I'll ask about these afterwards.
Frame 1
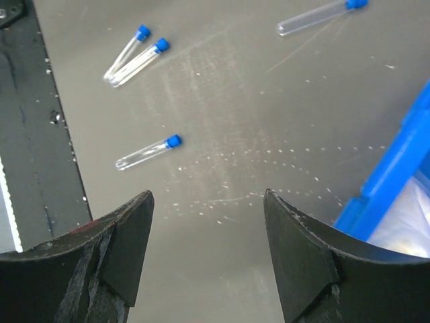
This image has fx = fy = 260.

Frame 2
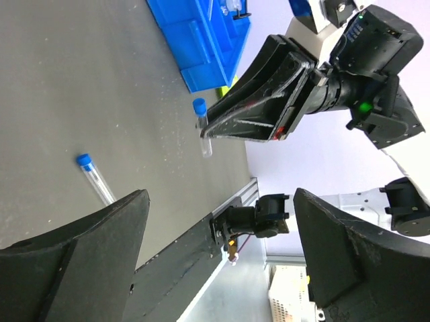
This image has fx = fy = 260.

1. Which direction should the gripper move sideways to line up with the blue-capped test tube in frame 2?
left
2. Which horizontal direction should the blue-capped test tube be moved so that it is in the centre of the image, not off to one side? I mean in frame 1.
left
